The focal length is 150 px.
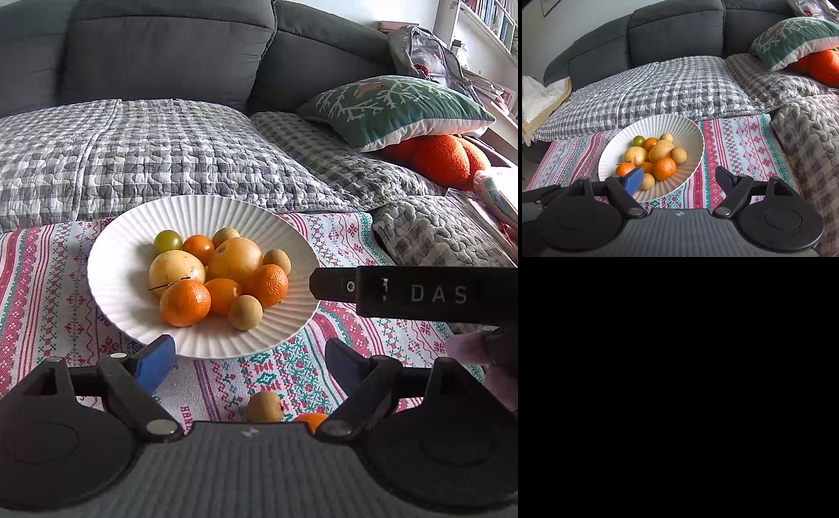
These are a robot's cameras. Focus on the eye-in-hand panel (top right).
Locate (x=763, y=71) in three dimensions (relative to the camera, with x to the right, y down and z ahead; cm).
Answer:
(27.1, -20.2, 38.7)

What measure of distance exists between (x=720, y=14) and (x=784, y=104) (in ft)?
2.092

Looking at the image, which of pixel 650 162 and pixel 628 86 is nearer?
pixel 650 162

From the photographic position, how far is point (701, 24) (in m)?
0.598

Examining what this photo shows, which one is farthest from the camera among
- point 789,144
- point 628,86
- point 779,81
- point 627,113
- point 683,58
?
point 683,58

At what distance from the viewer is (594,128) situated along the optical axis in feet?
1.352

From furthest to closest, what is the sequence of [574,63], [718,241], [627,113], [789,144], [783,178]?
1. [574,63]
2. [627,113]
3. [789,144]
4. [783,178]
5. [718,241]

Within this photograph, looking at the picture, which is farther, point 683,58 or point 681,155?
point 683,58

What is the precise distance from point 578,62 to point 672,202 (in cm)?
118.2

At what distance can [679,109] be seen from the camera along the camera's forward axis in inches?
13.95

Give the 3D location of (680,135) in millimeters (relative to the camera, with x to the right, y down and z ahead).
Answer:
(3, 3, 294)

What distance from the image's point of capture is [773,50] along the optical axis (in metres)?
0.302

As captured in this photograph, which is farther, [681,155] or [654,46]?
[654,46]

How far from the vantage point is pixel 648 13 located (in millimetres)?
647

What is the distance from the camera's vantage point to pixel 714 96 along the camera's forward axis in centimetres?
33.9

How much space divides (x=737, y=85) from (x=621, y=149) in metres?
0.359

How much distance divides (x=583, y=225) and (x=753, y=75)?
19.75 inches

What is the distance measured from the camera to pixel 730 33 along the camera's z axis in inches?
23.73

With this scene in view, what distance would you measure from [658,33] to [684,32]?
0.142 meters

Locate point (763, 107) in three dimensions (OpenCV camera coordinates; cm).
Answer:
(18.6, -5.9, 28.6)

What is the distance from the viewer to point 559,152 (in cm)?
40.4

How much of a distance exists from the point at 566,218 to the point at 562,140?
608 millimetres

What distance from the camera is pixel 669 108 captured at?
365 mm
